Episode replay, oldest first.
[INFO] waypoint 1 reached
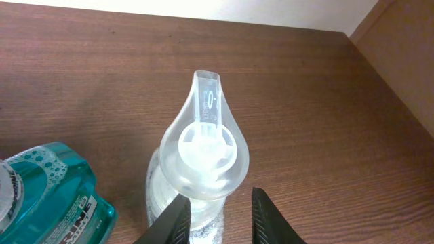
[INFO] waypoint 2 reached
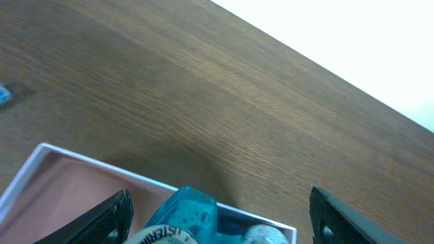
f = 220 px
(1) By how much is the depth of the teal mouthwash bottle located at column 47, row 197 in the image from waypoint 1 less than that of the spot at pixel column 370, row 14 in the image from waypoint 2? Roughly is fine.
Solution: 0.21 metres.
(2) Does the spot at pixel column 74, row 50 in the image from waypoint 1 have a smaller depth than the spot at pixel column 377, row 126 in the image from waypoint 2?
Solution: Yep.
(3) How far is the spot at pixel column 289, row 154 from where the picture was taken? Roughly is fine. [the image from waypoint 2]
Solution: 0.31 metres.
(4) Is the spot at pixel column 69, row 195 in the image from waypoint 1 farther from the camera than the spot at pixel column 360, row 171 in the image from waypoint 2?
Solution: Nope.
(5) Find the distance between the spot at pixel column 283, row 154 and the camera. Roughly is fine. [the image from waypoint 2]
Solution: 0.30 metres.
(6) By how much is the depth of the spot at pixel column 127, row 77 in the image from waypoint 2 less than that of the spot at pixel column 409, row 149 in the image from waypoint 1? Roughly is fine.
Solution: 0.09 metres.
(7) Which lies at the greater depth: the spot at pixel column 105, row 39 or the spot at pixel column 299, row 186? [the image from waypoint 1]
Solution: The spot at pixel column 105, row 39.
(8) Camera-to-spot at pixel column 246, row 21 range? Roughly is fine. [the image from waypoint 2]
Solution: 0.38 metres.
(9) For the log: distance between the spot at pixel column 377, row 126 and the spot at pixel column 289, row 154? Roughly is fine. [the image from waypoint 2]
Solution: 0.20 metres.
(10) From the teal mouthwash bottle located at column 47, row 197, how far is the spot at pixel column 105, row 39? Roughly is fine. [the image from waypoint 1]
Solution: 0.31 metres.
